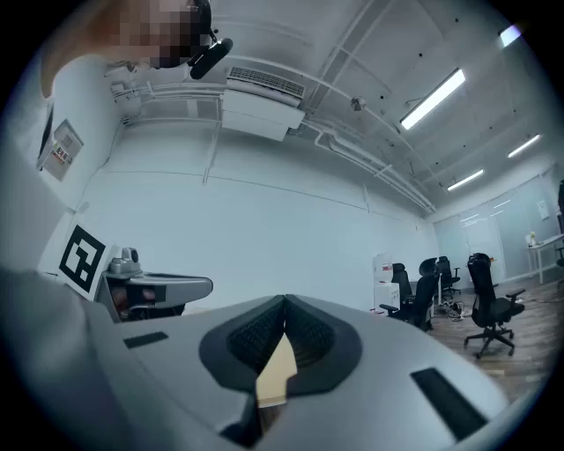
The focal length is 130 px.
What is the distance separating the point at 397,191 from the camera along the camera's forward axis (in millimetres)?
3081

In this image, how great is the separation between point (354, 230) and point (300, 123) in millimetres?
1712

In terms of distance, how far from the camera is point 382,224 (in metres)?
2.291

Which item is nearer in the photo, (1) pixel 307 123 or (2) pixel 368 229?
(1) pixel 307 123

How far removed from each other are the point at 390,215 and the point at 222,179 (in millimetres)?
3325

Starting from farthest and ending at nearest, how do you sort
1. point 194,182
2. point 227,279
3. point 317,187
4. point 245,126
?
point 317,187 > point 245,126 > point 194,182 > point 227,279

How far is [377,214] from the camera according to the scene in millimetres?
2301

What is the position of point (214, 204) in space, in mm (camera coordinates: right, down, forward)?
(-741, -252, 1324)

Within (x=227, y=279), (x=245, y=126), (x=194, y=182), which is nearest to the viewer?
(x=227, y=279)

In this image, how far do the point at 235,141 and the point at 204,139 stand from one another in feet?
1.452

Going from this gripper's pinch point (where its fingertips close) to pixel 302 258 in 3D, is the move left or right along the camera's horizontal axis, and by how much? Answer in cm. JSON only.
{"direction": "right", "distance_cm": 22.5}

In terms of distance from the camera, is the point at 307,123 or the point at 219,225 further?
the point at 307,123

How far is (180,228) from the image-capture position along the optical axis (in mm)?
1139

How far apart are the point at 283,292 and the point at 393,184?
9.837 feet

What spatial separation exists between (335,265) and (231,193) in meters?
1.547

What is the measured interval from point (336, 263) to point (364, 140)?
2.192 m

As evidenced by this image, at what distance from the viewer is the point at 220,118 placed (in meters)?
1.503

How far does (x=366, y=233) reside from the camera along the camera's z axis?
6.596 ft

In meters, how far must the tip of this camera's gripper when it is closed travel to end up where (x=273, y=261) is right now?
1.301

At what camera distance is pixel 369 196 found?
2372 mm

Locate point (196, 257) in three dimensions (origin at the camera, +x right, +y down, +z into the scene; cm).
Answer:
(-83.5, 28.1, 112.3)

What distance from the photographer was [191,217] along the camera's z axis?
1208 millimetres

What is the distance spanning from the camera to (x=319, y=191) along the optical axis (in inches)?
74.49

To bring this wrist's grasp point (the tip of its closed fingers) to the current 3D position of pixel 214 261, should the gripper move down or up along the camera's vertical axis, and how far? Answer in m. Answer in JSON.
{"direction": "down", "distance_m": 0.263}

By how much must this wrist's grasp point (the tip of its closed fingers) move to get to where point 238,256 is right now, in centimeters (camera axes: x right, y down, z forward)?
(-44.1, 23.0, 115.7)

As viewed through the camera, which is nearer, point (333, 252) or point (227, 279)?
point (227, 279)

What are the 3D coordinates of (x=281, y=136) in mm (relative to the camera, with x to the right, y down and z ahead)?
(-29, -1260, 1626)
